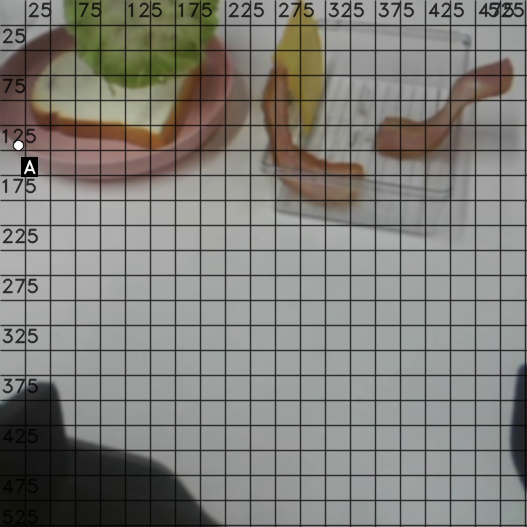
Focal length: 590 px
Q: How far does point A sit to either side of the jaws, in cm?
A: 18.9 to the left
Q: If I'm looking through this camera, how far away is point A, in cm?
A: 44.8
